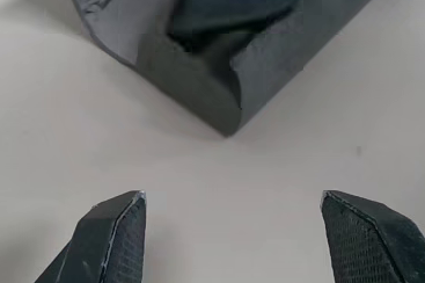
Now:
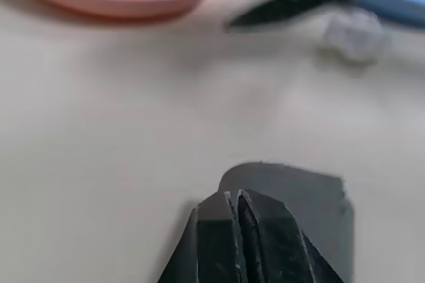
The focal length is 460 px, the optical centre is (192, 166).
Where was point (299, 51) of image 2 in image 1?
out of view
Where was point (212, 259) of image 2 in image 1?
on the gripper
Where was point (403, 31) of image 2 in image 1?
out of view
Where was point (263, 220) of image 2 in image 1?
on the gripper
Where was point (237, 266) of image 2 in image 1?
on the gripper
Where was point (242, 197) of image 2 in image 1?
on the gripper
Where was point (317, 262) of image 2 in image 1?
on the gripper
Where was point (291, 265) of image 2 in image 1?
on the gripper
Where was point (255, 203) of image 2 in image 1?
on the gripper
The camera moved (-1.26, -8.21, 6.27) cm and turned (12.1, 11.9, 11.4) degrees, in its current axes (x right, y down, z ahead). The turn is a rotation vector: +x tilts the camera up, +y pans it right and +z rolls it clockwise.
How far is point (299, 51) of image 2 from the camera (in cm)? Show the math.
Same point in image 1: out of view, so can't triangulate
Estimated depth: about 34.8 cm
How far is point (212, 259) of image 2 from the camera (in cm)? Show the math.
Same point in image 1: it moves with the camera, so can't triangulate
Estimated depth: about 6.8 cm
